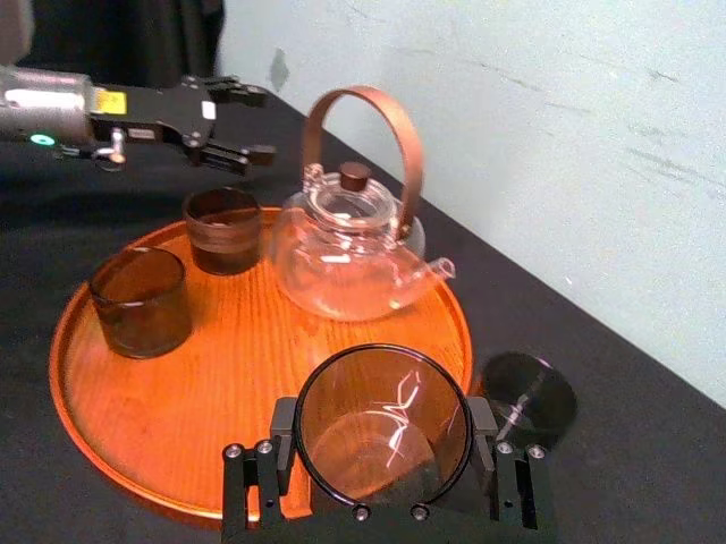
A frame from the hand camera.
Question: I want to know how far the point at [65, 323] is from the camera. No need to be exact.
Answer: Roughly 34 cm

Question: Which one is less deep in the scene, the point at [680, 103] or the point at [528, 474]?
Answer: The point at [528, 474]

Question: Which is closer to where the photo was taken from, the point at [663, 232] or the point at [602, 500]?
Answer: The point at [602, 500]

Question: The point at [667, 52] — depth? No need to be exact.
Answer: Roughly 35 cm

